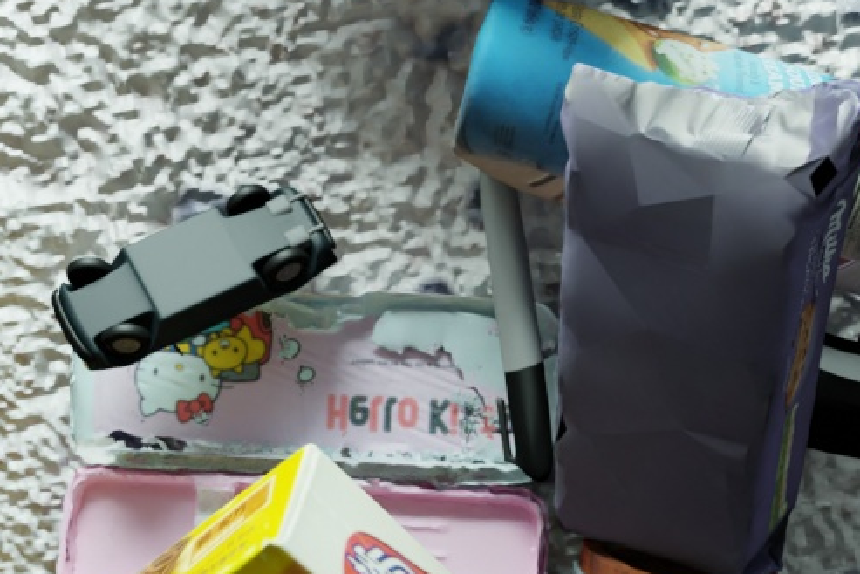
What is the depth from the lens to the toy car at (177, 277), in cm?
63.0
